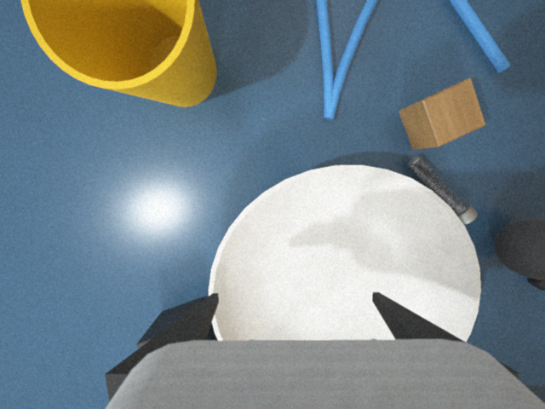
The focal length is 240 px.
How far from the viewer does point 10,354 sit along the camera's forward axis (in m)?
0.22

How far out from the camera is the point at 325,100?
0.17 m

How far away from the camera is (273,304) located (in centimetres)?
20.0

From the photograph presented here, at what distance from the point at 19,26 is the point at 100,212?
14.3 centimetres

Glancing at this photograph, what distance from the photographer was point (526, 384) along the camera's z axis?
21.6 cm

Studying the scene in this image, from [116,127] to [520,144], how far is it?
307 mm

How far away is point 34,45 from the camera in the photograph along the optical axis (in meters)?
0.17

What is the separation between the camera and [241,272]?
0.18m

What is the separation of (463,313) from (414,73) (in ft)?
0.57

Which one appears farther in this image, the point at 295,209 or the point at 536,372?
the point at 536,372

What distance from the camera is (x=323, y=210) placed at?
0.603 ft

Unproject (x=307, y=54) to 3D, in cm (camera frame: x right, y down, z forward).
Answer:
(2.5, -10.8, 17.3)

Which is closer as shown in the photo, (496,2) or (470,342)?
(496,2)

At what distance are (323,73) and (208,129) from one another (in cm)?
9.4

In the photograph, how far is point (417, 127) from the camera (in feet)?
0.54

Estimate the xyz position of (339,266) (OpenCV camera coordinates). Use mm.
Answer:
(54, 50, 195)

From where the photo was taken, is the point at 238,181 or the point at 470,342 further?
the point at 470,342
